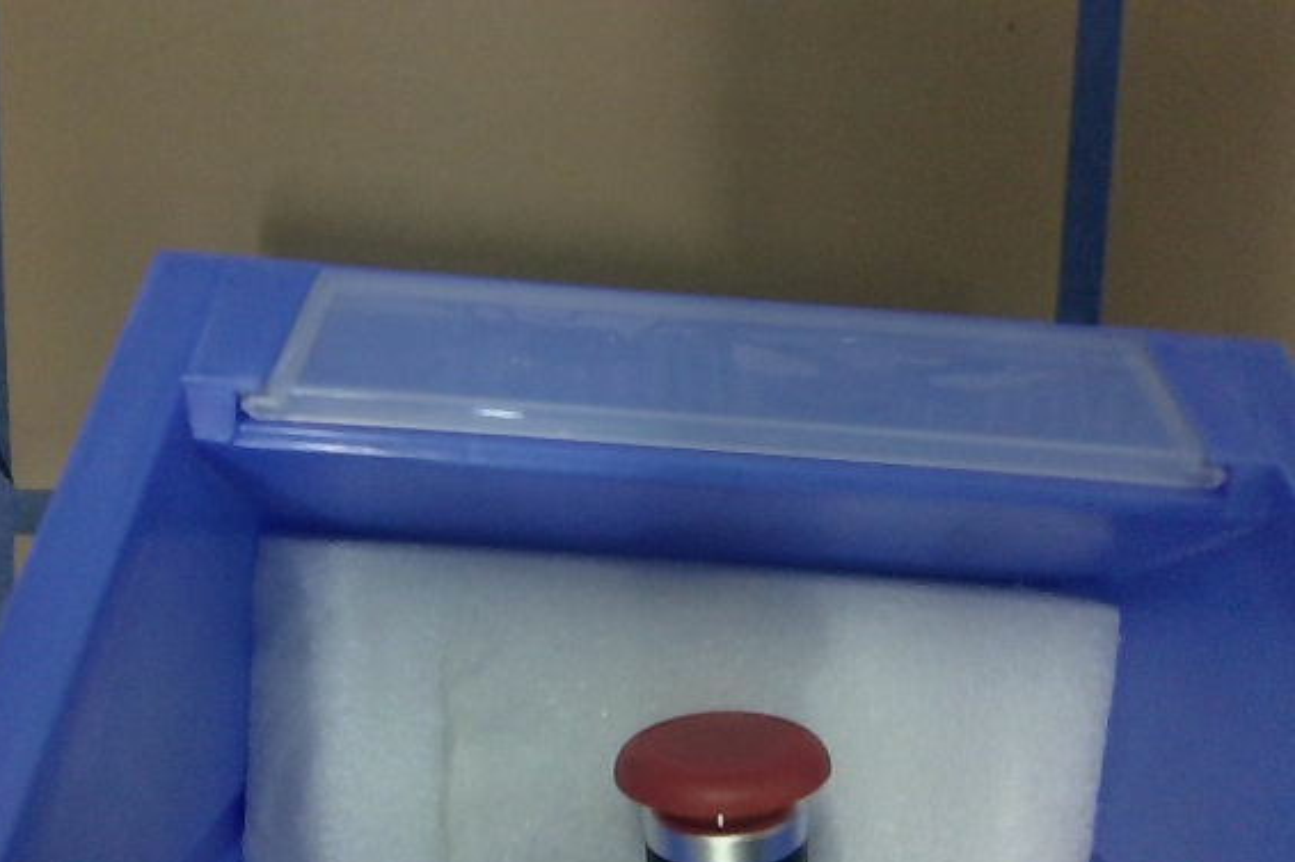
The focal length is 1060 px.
<question>what is distance of the red-capped button at pixel [717, 771] to the camera</question>
<answer>7.1 in</answer>
<question>What's the biggest dimension of the red-capped button at pixel [717, 771]?</question>
<answer>1.5 in</answer>
